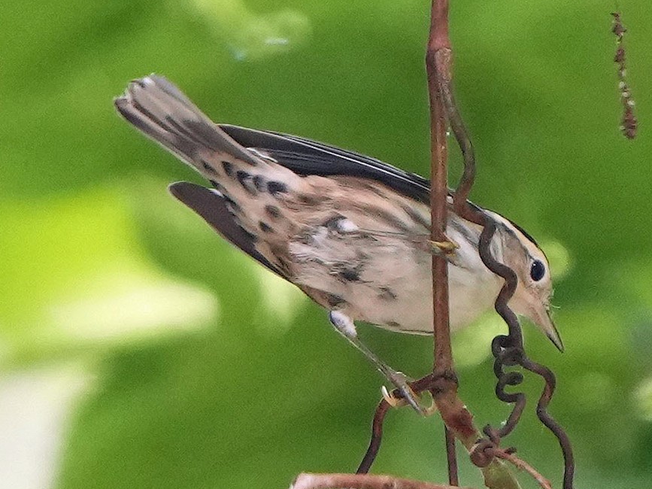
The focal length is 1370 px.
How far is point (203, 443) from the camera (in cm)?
38.7
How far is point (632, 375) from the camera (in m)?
0.38
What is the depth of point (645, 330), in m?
0.38
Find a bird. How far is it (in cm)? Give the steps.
Pixel: (338, 222)
Edge pixels: (114, 103), (562, 344)
Apparent size = sqrt((562 - 114)^2 + (344 - 103)^2) = 509 px
Real size: about 11.5 cm
Distance = focal length * real size / apparent size = 1370 * 11.5 / 509 = 31.0 cm
